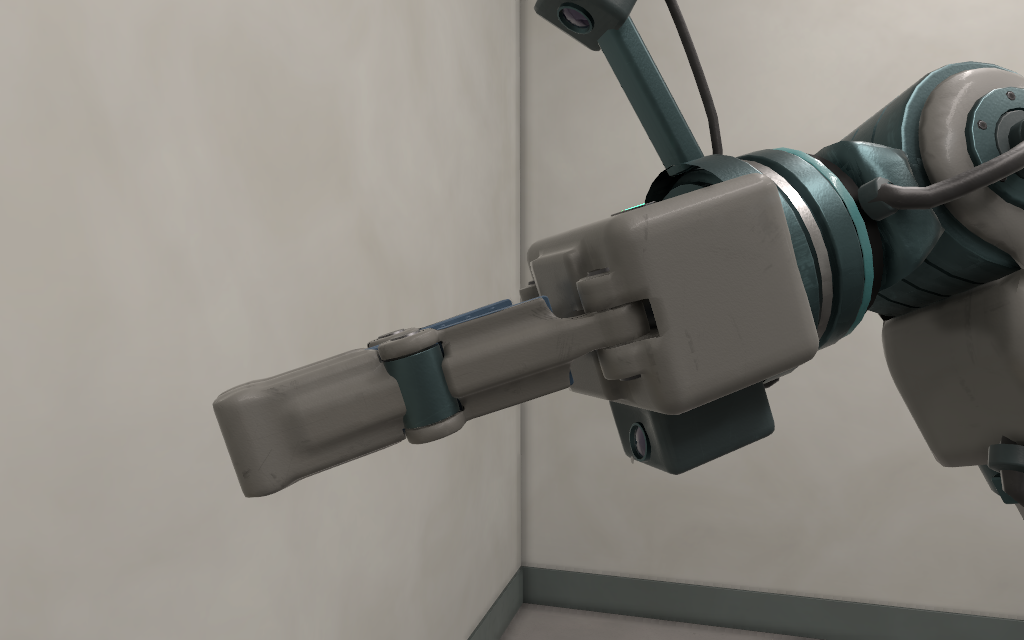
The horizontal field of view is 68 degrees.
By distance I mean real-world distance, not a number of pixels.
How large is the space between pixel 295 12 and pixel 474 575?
145.6 cm

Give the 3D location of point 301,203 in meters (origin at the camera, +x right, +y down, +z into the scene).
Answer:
(-0.330, -0.182, 1.189)

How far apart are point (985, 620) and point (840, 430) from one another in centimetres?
63.2

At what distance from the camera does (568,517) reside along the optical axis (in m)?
2.417

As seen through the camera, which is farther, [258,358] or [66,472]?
[258,358]

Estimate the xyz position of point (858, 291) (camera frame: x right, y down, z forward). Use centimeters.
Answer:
(9.5, -0.8, 20.8)

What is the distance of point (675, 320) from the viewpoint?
0.602 feet

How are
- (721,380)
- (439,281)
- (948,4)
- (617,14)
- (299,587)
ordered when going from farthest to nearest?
(948,4) > (439,281) > (299,587) > (617,14) > (721,380)

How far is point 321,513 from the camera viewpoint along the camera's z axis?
126.0 centimetres

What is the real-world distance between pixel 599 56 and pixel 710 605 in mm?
1698

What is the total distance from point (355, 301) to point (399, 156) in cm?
34.7

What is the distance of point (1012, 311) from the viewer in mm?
214

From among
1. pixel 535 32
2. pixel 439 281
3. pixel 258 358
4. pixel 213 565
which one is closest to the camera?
pixel 213 565

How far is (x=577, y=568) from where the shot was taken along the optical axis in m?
2.419

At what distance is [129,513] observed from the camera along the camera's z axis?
2.813 ft

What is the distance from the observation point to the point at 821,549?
86.99 inches

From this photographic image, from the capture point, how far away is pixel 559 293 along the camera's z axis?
0.690ft

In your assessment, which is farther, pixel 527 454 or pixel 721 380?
pixel 527 454

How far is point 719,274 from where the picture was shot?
0.187 m

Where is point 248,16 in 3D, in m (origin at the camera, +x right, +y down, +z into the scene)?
(-0.366, -0.421, 1.053)

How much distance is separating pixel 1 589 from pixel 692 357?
77.6 centimetres

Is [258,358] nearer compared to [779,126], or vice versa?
[258,358]

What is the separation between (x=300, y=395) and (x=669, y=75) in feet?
7.412
